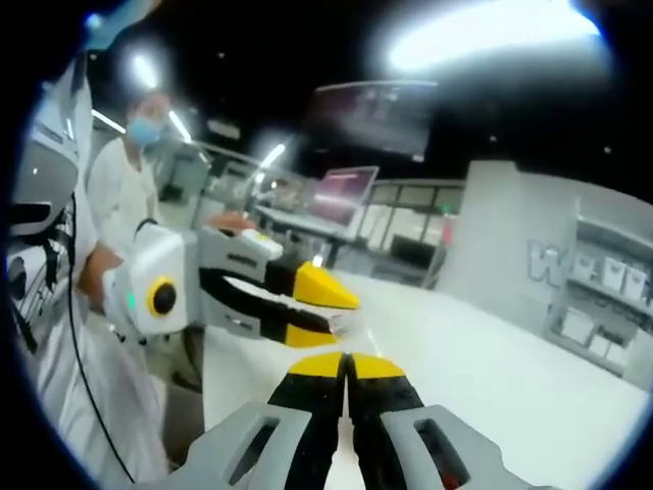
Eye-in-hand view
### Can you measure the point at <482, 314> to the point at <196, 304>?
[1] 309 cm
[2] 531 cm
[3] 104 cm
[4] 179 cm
3

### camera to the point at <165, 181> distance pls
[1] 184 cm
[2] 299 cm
2

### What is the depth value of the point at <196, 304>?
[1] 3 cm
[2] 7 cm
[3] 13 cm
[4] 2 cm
3

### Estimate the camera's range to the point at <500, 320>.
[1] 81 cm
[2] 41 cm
1

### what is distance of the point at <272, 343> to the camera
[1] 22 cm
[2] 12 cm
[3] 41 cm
1

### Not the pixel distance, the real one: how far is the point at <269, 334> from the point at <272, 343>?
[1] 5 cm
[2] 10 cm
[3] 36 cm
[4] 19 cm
2

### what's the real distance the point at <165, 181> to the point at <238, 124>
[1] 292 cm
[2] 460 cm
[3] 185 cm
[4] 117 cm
3

